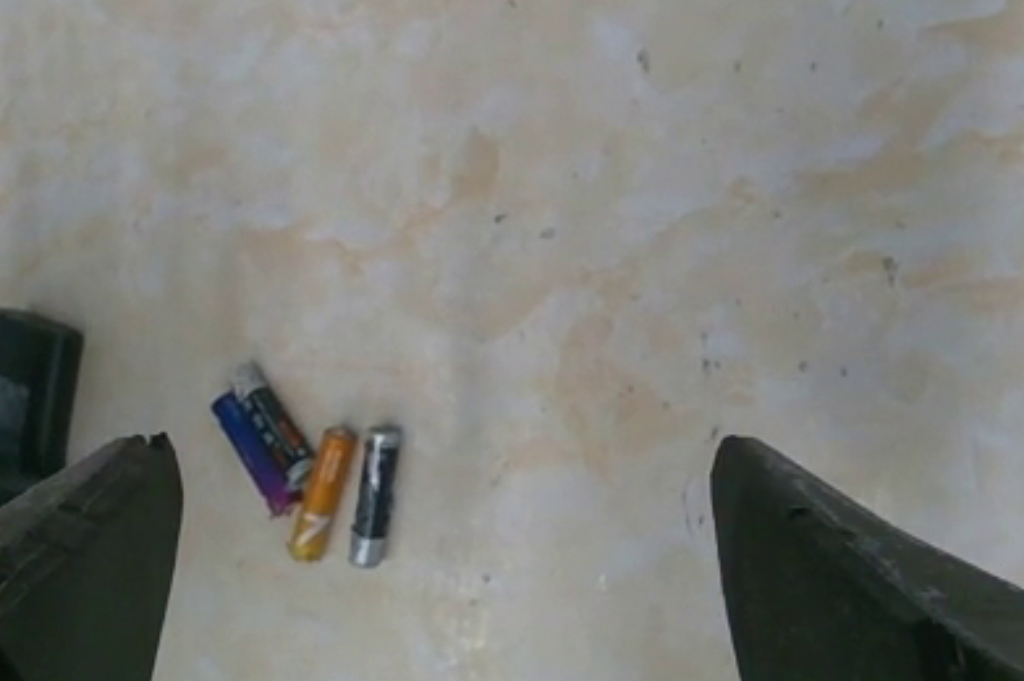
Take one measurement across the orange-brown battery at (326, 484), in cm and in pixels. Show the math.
Physical span ≈ 4.6 cm
Opposite edges: (302, 561), (345, 427)
Apparent span = √((345 - 302)² + (561 - 427)²) = 141 px
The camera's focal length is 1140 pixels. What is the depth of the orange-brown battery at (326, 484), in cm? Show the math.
Distance from the camera = focal length · physical span / apparent span = 1140 · 4.6 / 141 = 37.2 cm
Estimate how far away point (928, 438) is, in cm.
27.0
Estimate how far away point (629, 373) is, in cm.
30.8
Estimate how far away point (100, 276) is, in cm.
41.0
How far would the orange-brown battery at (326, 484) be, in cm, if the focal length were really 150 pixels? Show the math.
Distance from the camera = focal length · physical span / apparent span = 150 · 4.6 / 141 = 4.9 cm
